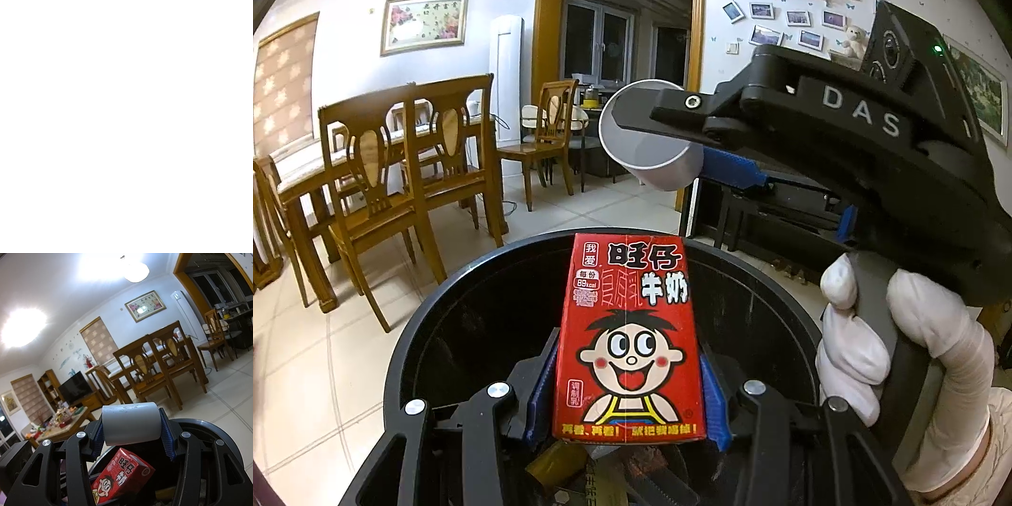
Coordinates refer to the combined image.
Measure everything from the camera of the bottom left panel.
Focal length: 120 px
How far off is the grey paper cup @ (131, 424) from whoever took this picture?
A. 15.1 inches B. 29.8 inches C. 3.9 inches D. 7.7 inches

C

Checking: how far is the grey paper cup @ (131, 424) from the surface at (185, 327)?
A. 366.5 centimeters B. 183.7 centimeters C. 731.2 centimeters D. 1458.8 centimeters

A

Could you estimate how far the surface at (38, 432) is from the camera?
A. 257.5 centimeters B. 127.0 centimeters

A

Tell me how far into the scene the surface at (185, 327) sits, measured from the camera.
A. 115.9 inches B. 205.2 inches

A

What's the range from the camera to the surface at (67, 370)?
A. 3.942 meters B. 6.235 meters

A

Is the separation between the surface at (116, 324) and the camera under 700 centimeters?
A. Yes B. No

A

